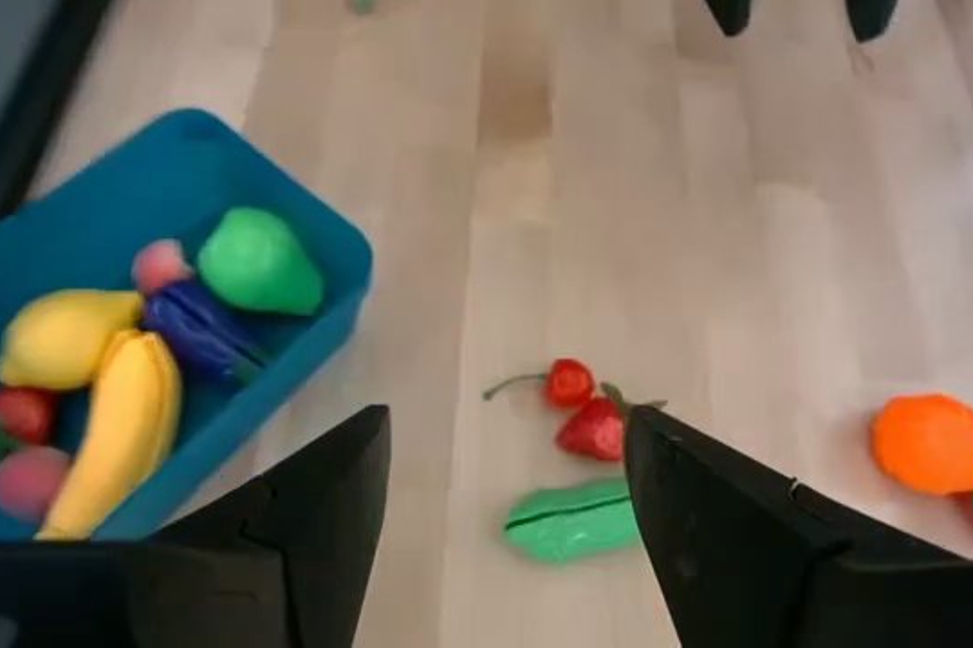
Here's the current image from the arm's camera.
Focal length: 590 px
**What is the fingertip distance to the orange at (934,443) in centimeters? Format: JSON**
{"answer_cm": 29.1}

